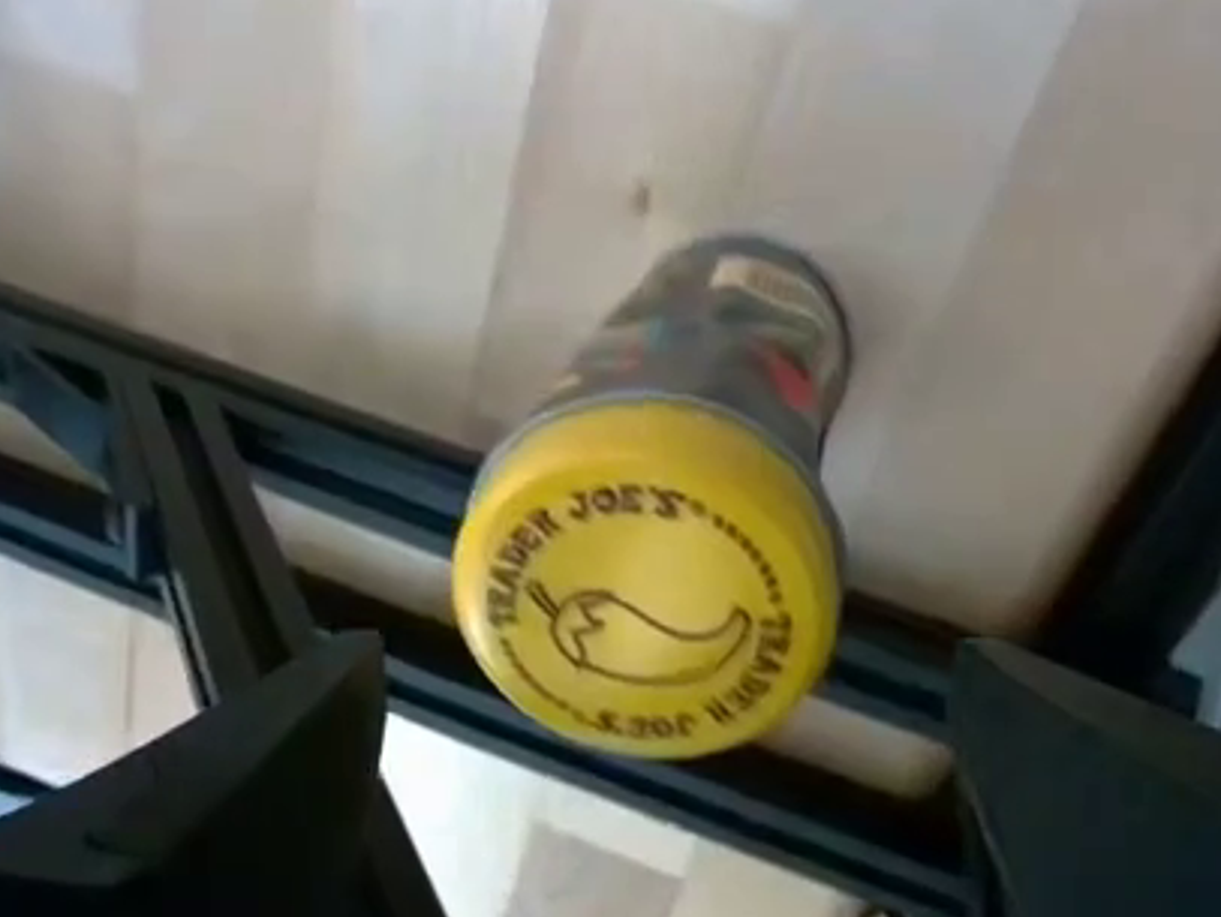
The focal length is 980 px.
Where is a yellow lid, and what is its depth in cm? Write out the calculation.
Pixel: (645, 548)
Opposite edges: (452, 580), (837, 580)
Span in pixels = 837 − 452 = 385 px
Actual span ≈ 4.7 cm
Depth = focal length × actual span / span in pixels = 980 × 4.7 / 385 = 12.0 cm
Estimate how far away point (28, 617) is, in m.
0.317
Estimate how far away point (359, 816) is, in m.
0.096
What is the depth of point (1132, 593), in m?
0.215
